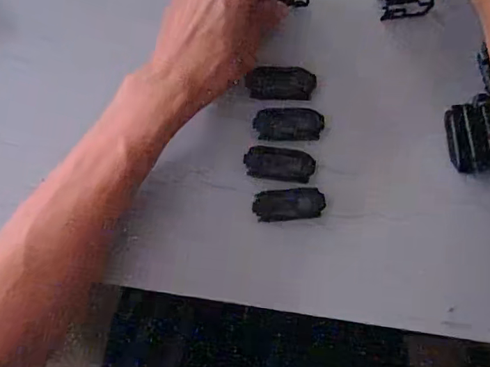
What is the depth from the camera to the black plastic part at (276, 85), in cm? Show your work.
Opposite edges: (244, 82), (316, 83)
Actual size across the line of sight ~ 5.2 cm
Size in pixels = sqrt((316 - 244)**2 + (83 - 82)**2) = 72 px
Focal length ~ 480 px
Distance from the camera = focal length * actual size / size in pixels = 480 * 5.2 / 72 = 34.7 cm
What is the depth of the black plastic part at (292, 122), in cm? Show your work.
Opposite edges: (252, 124), (324, 124)
Actual size across the line of sight ~ 5.3 cm
Size in pixels = 324 - 252 = 72 px
Distance from the camera = focal length * actual size / size in pixels = 480 * 5.3 / 72 = 35.3 cm
